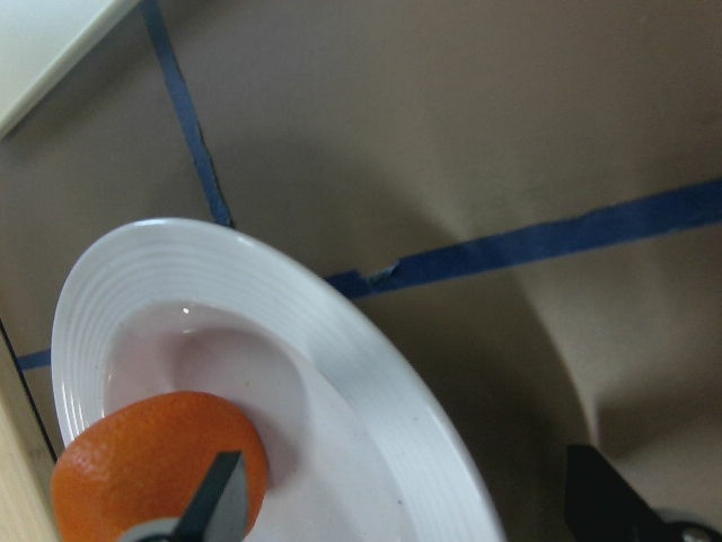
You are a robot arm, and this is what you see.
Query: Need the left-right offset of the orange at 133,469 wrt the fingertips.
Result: 3 in left.
